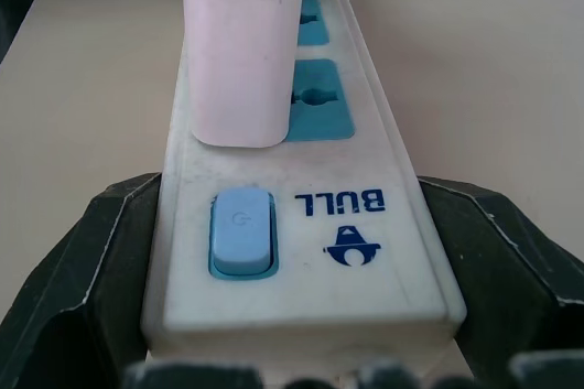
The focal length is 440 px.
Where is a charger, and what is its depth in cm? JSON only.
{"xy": [240, 15], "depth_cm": 7.9}
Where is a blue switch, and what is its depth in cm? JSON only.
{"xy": [242, 233], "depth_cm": 8.0}
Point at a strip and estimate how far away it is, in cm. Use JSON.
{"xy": [293, 247], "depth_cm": 8.2}
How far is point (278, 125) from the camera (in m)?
0.095
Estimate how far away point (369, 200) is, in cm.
8.9
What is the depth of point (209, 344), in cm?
7.3
